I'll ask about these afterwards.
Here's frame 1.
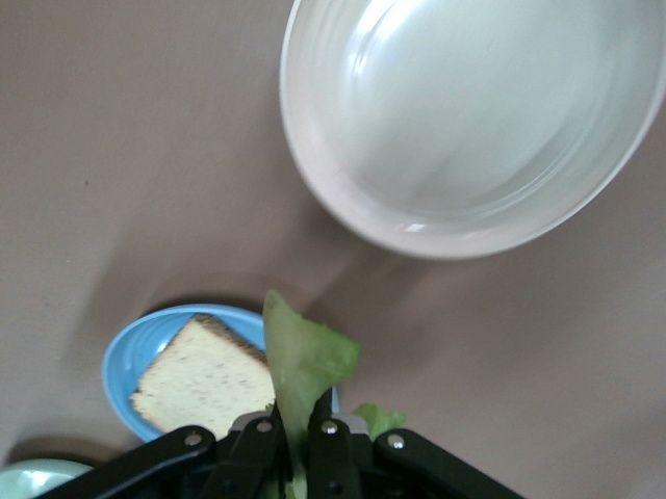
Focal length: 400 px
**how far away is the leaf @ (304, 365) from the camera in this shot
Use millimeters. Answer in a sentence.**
The distance from the camera to the leaf @ (304, 365) is 138 mm.

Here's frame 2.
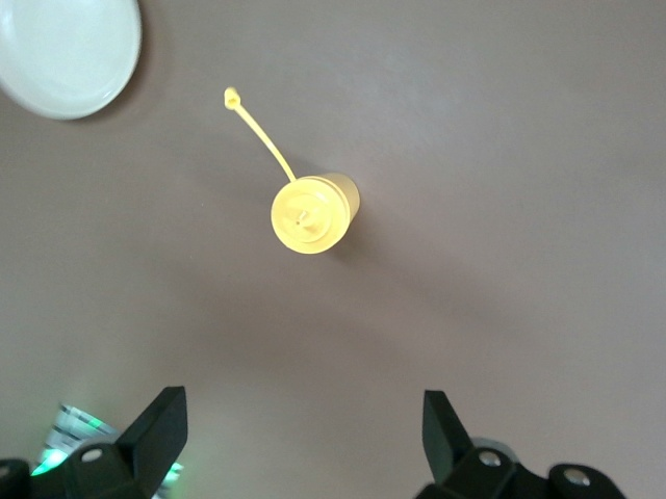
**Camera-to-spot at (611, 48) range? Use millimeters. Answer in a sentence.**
From the look of it, the spot at (611, 48) is 415 mm from the camera.

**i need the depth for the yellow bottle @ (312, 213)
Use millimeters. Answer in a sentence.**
The range from the camera to the yellow bottle @ (312, 213) is 313 mm.

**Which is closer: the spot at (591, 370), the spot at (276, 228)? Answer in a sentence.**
Of the spot at (591, 370) and the spot at (276, 228), the one in front from the camera's view is the spot at (276, 228).

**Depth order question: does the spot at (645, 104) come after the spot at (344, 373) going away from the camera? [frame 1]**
Yes

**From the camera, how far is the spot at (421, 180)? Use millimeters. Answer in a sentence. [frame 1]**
Seen from the camera, the spot at (421, 180) lies at a depth of 256 mm.

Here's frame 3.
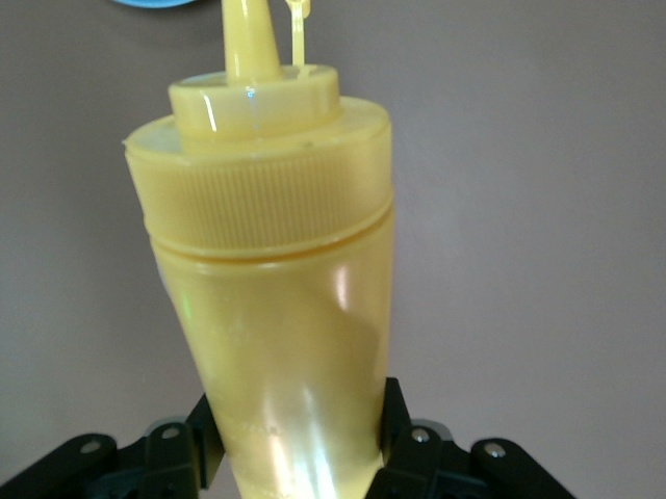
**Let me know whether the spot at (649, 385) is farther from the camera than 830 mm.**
No

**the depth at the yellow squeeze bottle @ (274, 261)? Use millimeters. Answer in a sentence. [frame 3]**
From where the picture was taken, the yellow squeeze bottle @ (274, 261) is about 72 mm away.

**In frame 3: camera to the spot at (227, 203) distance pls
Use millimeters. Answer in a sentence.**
Looking through the camera, the spot at (227, 203) is about 67 mm away.

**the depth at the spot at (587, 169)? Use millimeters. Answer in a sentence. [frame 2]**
The spot at (587, 169) has a depth from the camera of 444 mm.

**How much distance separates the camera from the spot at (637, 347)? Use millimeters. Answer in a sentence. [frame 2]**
The z-distance from the camera to the spot at (637, 347) is 482 mm.

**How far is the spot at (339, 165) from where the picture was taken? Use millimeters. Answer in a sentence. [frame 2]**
In camera coordinates, the spot at (339, 165) has a depth of 473 mm.

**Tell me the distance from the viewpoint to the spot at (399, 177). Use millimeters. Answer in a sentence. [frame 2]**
The spot at (399, 177) lies at roughly 468 mm from the camera.

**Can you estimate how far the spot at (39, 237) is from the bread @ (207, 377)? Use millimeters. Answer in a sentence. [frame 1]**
A straight line from the bread @ (207, 377) to the spot at (39, 237) would be 169 mm long.

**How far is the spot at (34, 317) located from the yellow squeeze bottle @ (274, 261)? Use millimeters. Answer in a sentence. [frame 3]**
In the real scene, the spot at (34, 317) and the yellow squeeze bottle @ (274, 261) are separated by 430 mm, point to point.

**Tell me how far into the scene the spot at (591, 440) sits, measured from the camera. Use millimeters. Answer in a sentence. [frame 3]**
Seen from the camera, the spot at (591, 440) lies at a depth of 385 mm.

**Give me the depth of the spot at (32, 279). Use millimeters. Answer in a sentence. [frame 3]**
From the lens, the spot at (32, 279) is about 381 mm away.

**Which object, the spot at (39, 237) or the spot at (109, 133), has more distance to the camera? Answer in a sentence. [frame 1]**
Of the spot at (39, 237) and the spot at (109, 133), the more distant from the viewpoint is the spot at (39, 237).

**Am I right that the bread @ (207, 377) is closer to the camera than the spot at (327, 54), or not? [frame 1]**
No

